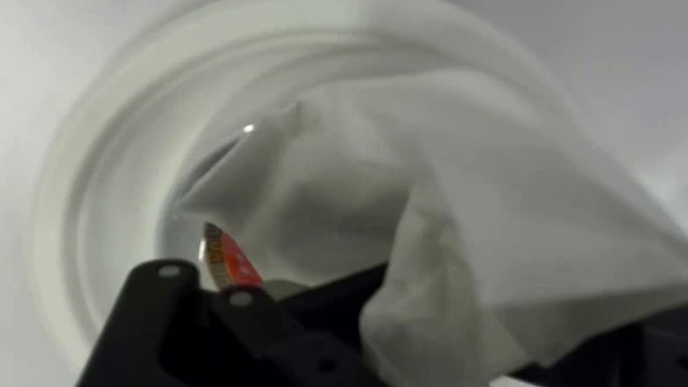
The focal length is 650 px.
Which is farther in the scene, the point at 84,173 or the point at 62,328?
the point at 62,328

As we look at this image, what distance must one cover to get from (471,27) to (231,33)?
0.058 m

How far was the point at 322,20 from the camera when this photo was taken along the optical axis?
153 mm

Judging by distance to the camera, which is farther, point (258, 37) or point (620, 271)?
point (258, 37)

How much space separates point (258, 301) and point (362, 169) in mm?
44

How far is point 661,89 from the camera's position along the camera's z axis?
0.559 ft

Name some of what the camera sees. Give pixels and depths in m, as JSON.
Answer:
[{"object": "white plate", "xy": [296, 9], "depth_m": 0.151}, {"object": "white napkin", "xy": [480, 198], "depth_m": 0.131}]

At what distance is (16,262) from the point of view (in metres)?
0.178

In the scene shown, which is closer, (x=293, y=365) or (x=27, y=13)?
(x=293, y=365)

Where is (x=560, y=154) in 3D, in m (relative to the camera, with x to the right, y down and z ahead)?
(0.044, -0.008, 0.137)

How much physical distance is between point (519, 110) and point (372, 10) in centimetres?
4.1

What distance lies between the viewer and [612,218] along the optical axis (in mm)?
129

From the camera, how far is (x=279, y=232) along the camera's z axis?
0.154 m

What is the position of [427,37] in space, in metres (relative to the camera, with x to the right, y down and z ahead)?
(0.020, -0.038, 0.157)

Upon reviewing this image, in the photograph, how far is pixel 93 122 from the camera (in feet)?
0.519

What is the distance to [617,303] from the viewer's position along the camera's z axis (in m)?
0.116

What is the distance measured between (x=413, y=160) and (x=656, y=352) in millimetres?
61

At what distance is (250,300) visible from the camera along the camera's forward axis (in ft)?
0.380
